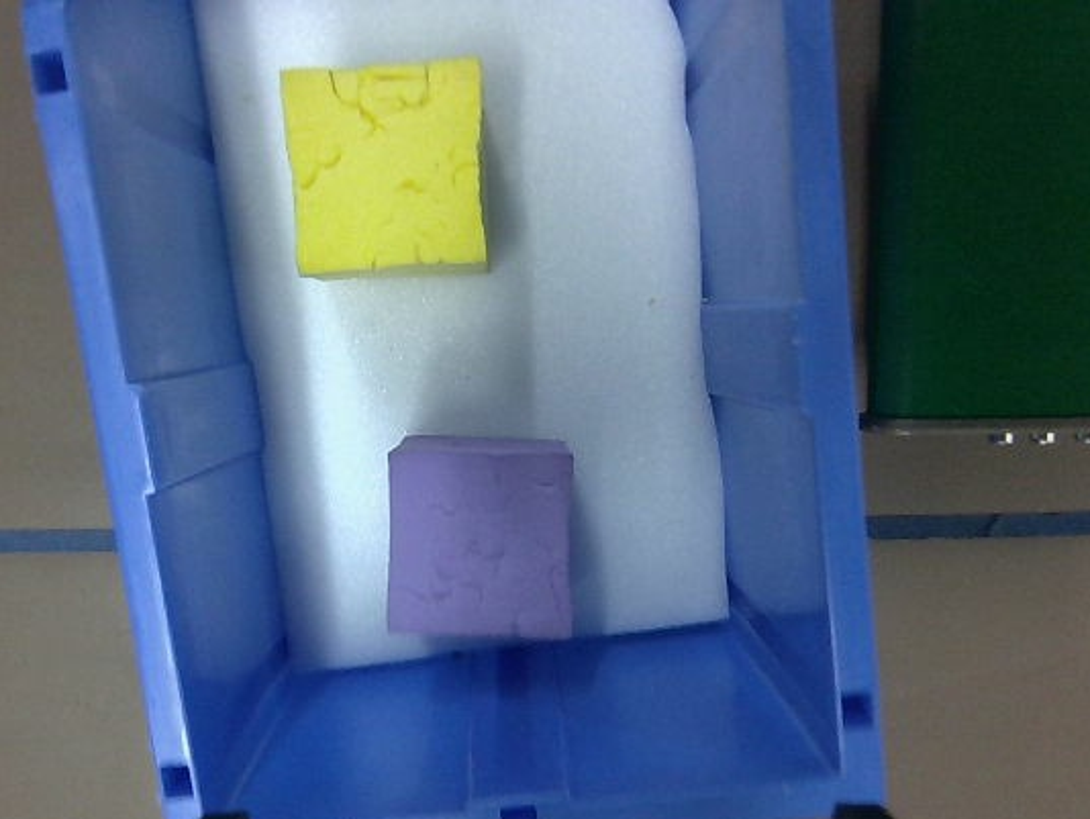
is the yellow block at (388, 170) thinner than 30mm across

No

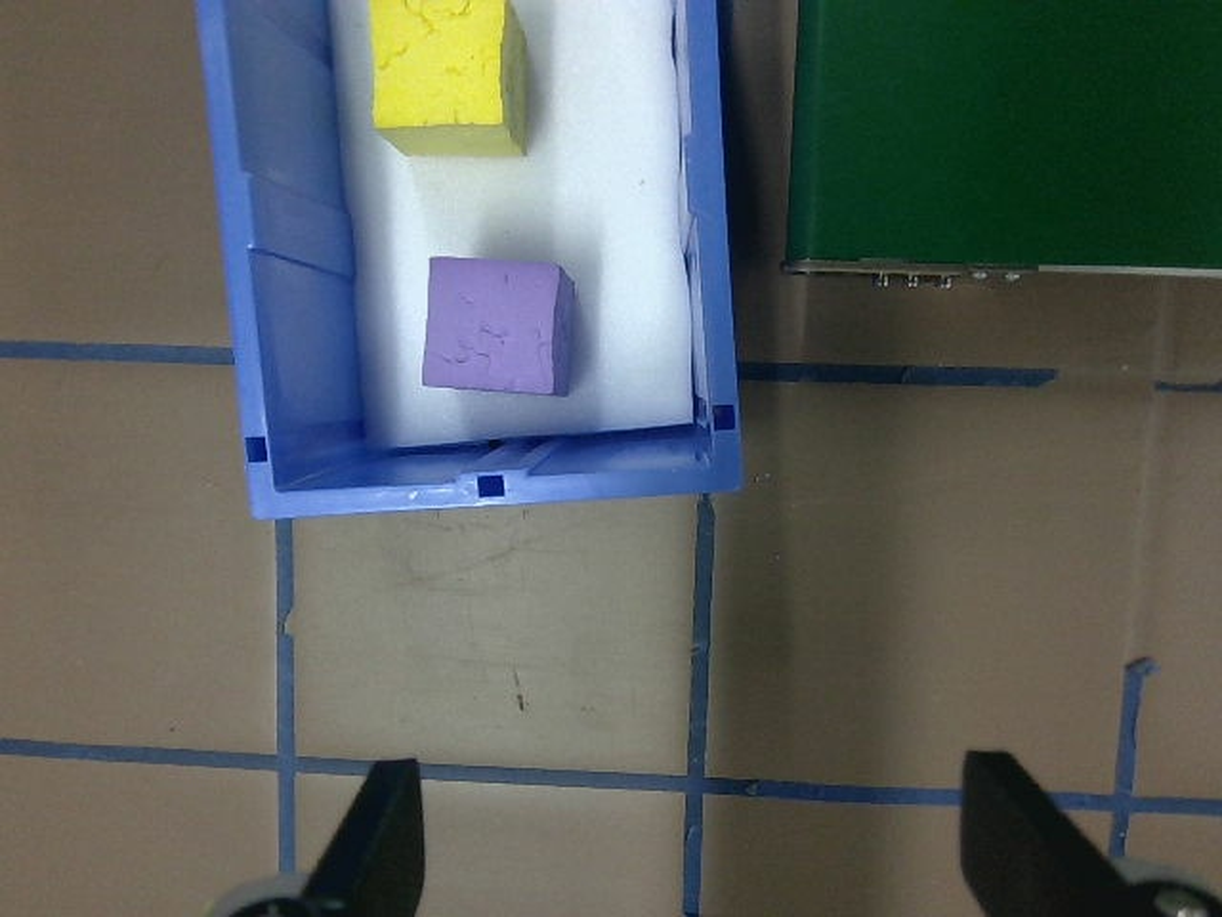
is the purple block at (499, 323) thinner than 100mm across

Yes

